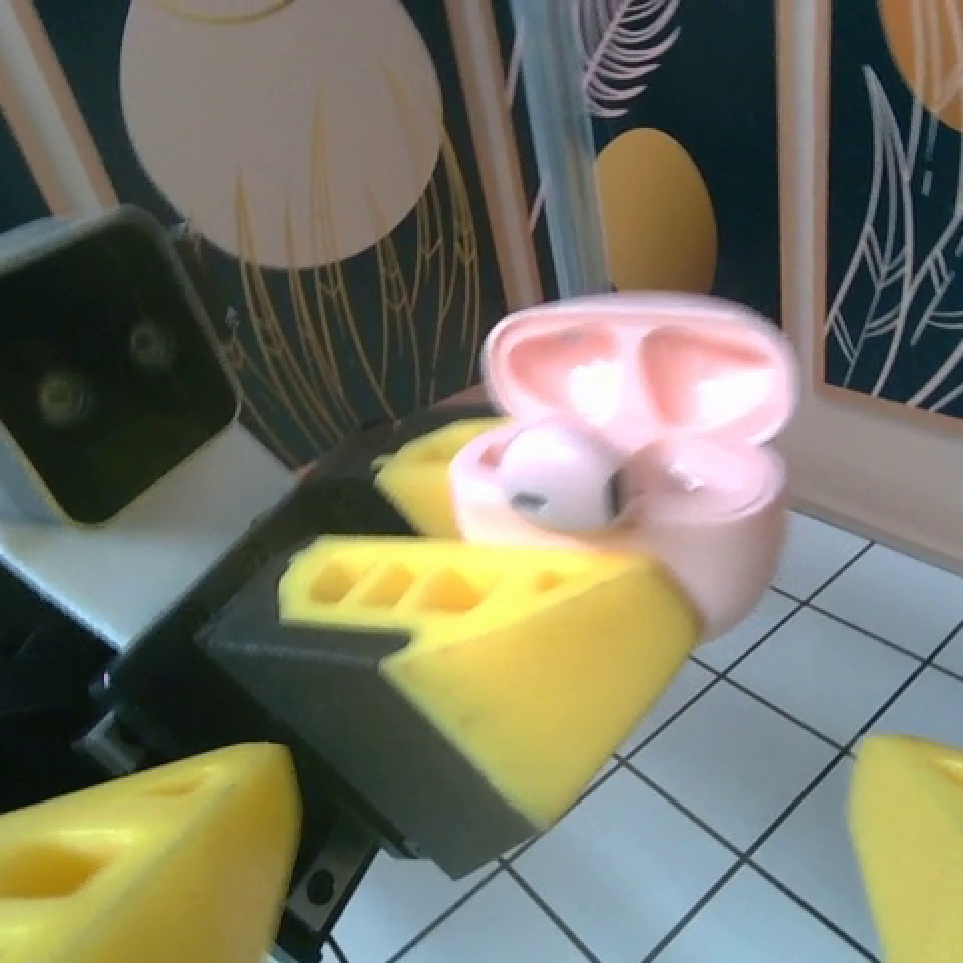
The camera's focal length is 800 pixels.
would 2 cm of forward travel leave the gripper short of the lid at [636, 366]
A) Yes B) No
A
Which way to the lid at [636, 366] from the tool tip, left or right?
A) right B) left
A
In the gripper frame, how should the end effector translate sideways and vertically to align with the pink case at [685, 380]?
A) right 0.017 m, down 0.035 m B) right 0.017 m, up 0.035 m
B
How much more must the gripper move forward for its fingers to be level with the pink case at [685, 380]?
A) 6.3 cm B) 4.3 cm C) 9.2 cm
B
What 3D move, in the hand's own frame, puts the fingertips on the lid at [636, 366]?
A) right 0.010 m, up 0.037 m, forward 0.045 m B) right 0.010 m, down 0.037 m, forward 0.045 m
A
